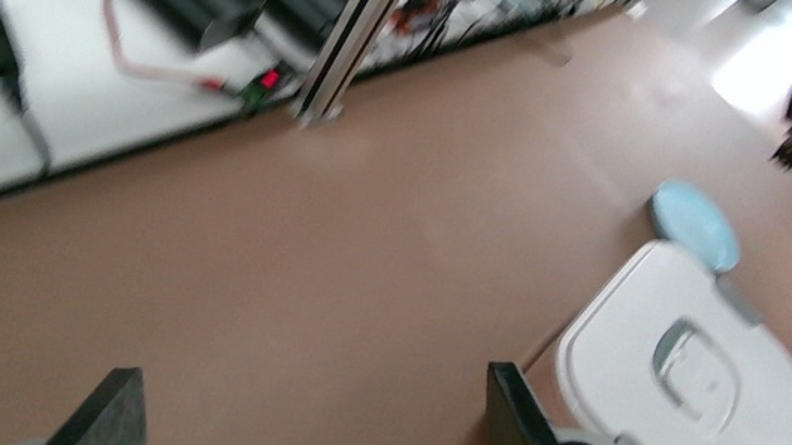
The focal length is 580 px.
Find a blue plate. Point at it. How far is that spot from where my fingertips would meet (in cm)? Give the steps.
Where the fingertips would meet: at (319, 377), depth ≈ 16.4 cm
Blue plate: at (688, 218), depth ≈ 102.5 cm
Ahead = object depth − fingertip depth = 102.5 − 16.4 = 86.1 cm
Right of the fingertips ≈ 60.2 cm
Down from the fingertips ≈ 4.4 cm
Straight-line distance = √(ahead² + right² + down²) = √(86.1² + 60.2² + 4.4²) = 105.2 cm
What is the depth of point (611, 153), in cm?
110.3
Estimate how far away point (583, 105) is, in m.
1.169
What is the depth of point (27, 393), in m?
0.475
